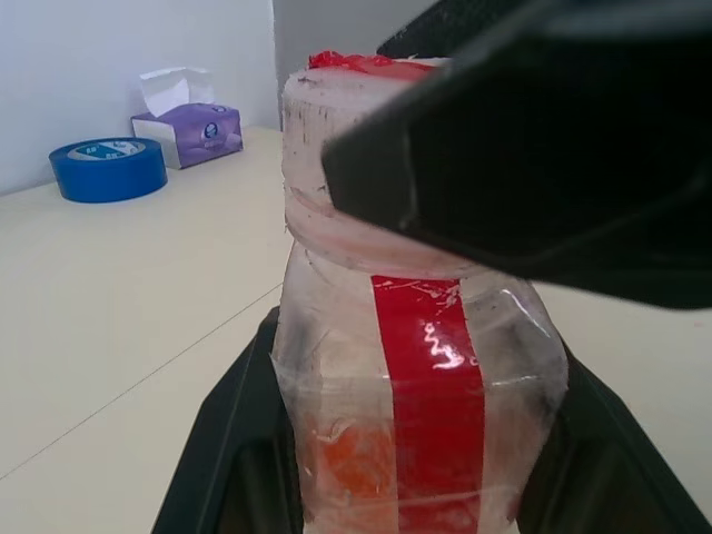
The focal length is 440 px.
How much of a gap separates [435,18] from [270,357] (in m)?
0.061

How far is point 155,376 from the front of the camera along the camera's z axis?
0.834 ft

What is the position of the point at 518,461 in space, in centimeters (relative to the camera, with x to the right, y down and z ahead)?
(2.3, 2.7, 6.1)

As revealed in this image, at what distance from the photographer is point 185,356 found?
270 millimetres

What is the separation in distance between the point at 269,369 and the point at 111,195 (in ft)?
1.647

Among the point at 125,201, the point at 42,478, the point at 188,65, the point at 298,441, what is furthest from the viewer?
the point at 188,65

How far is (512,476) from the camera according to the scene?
6.2cm

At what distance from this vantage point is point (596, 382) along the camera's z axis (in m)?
0.066

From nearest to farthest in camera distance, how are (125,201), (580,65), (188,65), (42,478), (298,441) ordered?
(580,65), (298,441), (42,478), (125,201), (188,65)

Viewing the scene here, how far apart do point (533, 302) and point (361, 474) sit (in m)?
0.035

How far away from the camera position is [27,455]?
208 mm

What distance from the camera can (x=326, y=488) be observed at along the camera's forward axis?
6.4cm

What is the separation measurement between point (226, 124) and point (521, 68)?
0.644m

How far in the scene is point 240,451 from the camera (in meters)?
0.055

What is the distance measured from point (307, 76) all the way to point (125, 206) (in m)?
0.488

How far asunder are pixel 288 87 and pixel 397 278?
31mm

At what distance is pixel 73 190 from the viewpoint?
0.485m

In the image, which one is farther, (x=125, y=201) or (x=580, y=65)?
(x=125, y=201)

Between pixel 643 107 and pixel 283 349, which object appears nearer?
pixel 643 107

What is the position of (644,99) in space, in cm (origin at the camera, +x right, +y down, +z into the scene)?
(2.7, -1.6, 4.1)

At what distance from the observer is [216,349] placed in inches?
10.83

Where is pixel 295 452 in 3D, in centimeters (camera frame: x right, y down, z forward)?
(-0.9, 2.6, 6.2)

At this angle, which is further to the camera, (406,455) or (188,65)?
(188,65)
